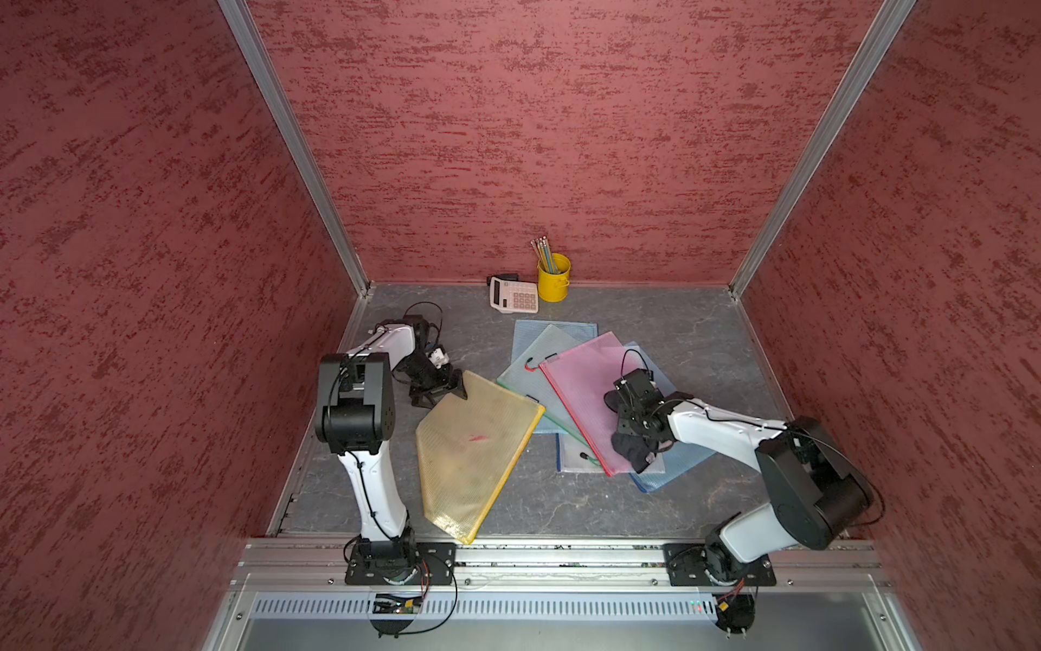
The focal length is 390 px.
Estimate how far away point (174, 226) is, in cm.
61.0
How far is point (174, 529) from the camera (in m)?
0.62
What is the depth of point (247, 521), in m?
0.78
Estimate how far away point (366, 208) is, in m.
1.06
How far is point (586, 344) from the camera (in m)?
1.08
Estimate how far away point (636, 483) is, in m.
0.86
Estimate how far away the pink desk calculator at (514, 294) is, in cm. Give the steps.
Actual size ≈ 15.0 cm
Edges: (489, 294), (538, 294)
Size in the image = 538 - 489 = 49 px
Depth = focal length · actual size / size in the image = 390 · 15.0 / 49 = 119.4 cm
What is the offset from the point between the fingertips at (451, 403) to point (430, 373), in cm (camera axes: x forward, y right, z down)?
-10.1, -2.6, -8.6
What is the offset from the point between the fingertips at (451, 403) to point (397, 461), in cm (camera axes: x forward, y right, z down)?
-7.5, -10.6, 11.6
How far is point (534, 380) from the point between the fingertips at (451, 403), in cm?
21.6
